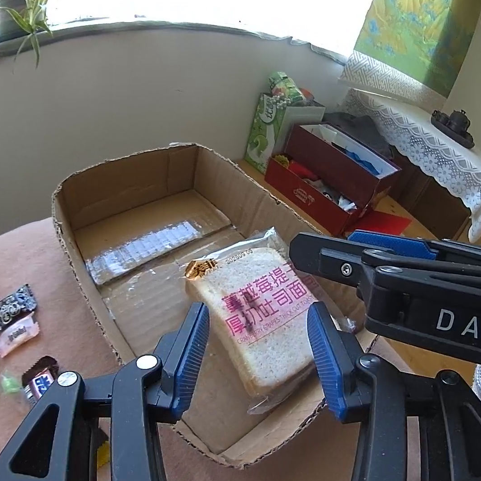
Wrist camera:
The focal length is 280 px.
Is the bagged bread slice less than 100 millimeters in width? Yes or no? Yes.
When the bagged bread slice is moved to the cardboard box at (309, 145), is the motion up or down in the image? Up.
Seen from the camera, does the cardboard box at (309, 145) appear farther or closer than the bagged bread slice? Farther.
